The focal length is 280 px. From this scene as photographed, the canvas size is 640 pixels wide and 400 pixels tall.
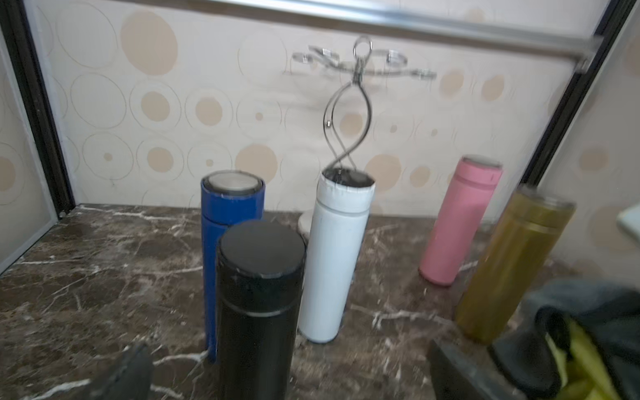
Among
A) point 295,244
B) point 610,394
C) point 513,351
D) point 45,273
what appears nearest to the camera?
point 295,244

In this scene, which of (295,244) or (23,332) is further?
(23,332)

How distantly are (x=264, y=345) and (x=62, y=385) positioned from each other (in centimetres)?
28.1

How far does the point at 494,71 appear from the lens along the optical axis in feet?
2.308

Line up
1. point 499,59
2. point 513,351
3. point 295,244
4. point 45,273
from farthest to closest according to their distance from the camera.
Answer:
1. point 499,59
2. point 45,273
3. point 513,351
4. point 295,244

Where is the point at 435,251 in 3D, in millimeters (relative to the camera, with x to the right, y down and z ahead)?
(210, 89, 537)

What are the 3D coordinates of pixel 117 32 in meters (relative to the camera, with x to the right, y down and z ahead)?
(-0.391, -0.302, 0.492)

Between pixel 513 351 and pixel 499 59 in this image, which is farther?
pixel 499 59

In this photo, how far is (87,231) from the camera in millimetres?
494

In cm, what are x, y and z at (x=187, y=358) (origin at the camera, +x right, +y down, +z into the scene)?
(-16.8, 18.7, 32.8)

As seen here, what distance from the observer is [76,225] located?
500 millimetres

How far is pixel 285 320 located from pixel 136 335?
283 mm

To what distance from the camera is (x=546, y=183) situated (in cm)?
82.5

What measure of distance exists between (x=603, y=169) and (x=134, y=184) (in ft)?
3.581

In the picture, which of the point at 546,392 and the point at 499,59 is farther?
the point at 499,59

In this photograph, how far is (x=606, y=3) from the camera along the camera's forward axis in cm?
68.6

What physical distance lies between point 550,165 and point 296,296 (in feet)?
2.958

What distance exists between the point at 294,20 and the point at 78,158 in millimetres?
547

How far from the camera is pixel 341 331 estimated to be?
0.412 meters

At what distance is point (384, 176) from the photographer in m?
0.766

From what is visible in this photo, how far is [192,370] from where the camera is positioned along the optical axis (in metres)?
0.316

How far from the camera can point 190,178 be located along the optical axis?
64.2cm

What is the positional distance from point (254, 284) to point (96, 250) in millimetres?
467
